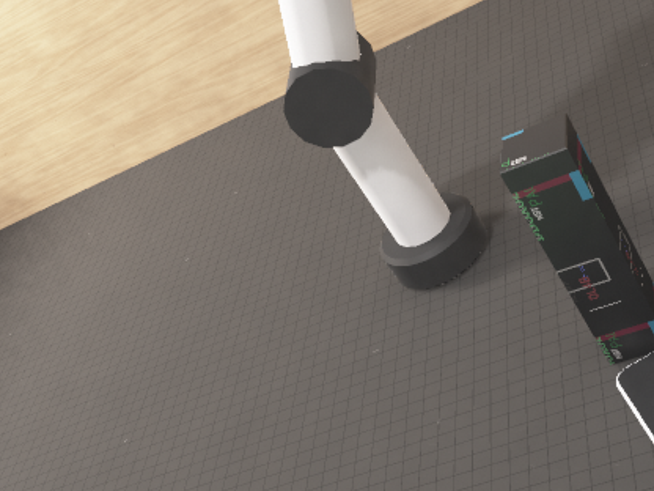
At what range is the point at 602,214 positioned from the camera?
616 mm

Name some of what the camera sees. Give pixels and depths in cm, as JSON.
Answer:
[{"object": "box", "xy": [584, 238], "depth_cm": 62.7}]

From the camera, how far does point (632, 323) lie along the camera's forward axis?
2.177ft

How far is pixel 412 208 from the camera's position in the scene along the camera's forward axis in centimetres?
83.6

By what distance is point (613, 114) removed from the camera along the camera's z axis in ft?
2.98
